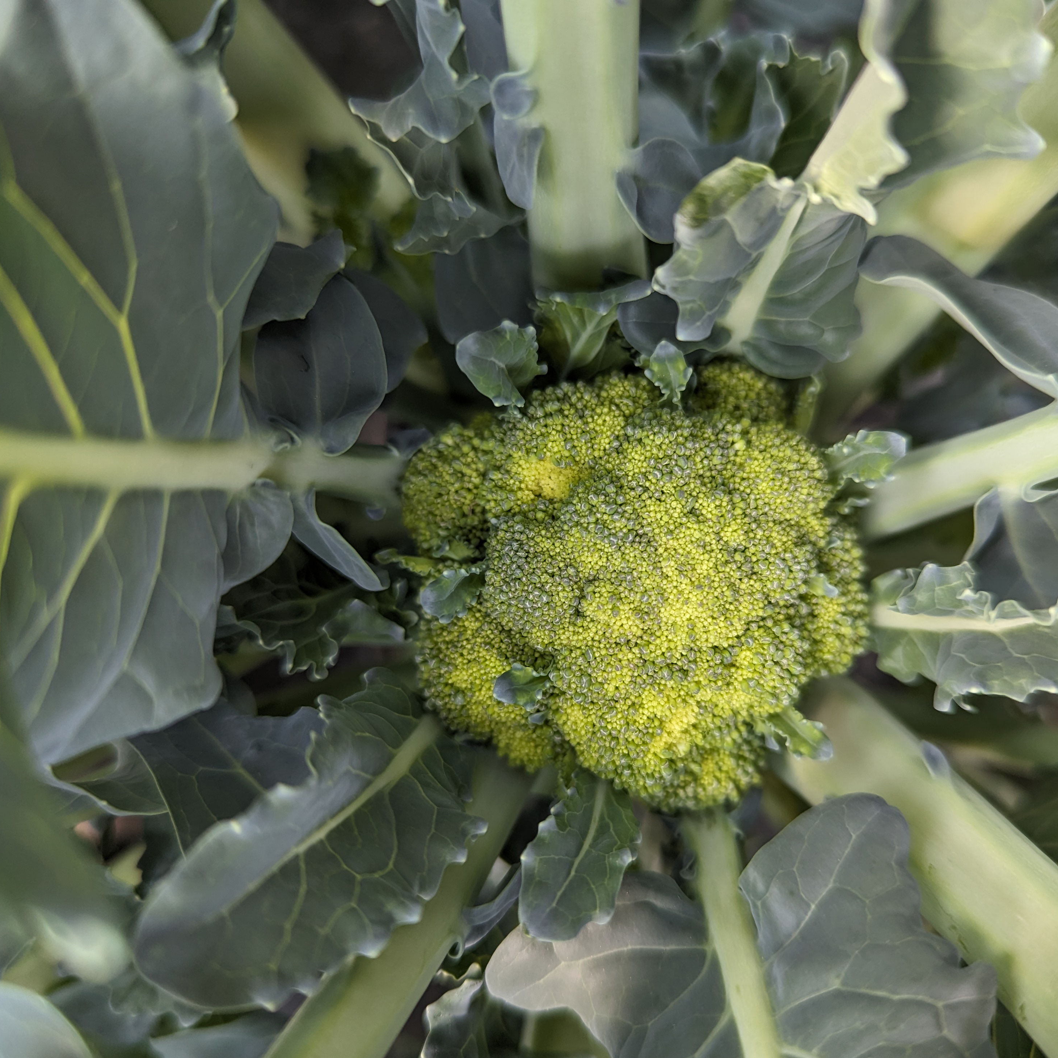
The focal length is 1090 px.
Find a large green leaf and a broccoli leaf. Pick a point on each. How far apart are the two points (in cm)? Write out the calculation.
Large green leaf: at (314, 860), depth ≈ 26.1 cm
Broccoli leaf: at (816, 982), depth ≈ 28.4 cm
Gap in the image plane ≈ 13.0 cm
Depth gap = 28.4 - 26.1 = 2.3 cm
Straight-line distance = √(gap in the image plane² + depth gap²) = √(13.0² + 2.3²) = 13.2 cm
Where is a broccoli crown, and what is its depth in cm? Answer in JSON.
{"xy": [637, 577], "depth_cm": 31.6}
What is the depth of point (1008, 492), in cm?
30.3
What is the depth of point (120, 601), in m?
0.240
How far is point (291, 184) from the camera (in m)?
0.342
